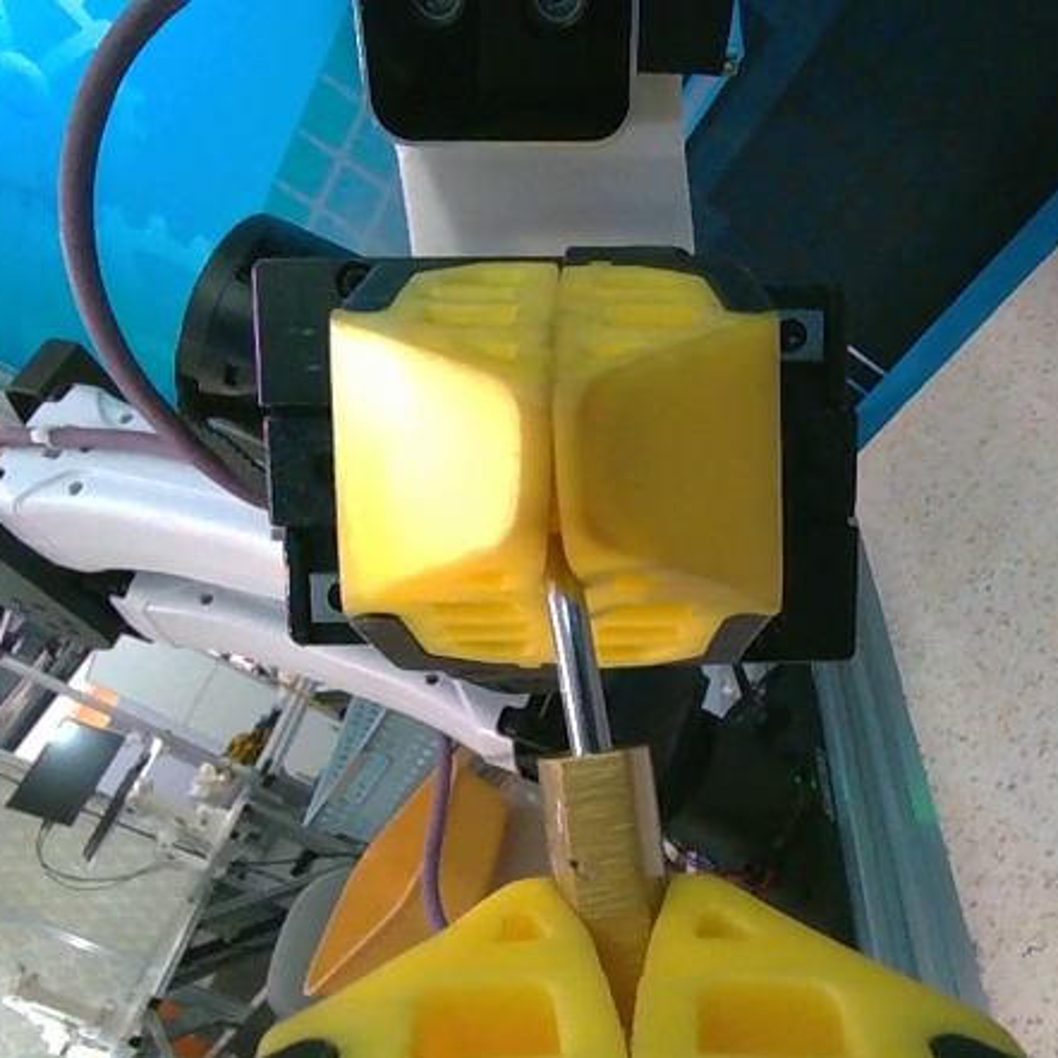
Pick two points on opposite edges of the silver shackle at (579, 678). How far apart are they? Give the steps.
Real span ≈ 1.7 cm
Opposite edges: (562, 572), (592, 752)
Span in the image = √((592 − 562)² + (752 − 572)²) = 182 px
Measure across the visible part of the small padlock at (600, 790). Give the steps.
Real span ≈ 1.1 cm
Opposite edges: (541, 799), (655, 783)
Span in the image = √((655 − 541)² + (799 − 783)²) = 115 px
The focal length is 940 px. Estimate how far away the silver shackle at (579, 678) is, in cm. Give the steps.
Distance from the camera = focal length × real span ÷ span in the image = 940 × 1.7 ÷ 182 = 8.8 cm
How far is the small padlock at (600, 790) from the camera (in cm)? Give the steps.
Distance from the camera = focal length × real span ÷ span in the image = 940 × 1.1 ÷ 115 = 9.0 cm
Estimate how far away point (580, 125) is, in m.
0.15
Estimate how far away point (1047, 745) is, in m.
0.35
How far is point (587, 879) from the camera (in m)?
0.09
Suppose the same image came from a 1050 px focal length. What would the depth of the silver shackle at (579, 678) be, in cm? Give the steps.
Distance from the camera = focal length × real span ÷ span in the image = 1050 × 1.7 ÷ 182 = 9.8 cm
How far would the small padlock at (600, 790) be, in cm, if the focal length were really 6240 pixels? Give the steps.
Distance from the camera = focal length × real span ÷ span in the image = 6240 × 1.1 ÷ 115 = 59.7 cm
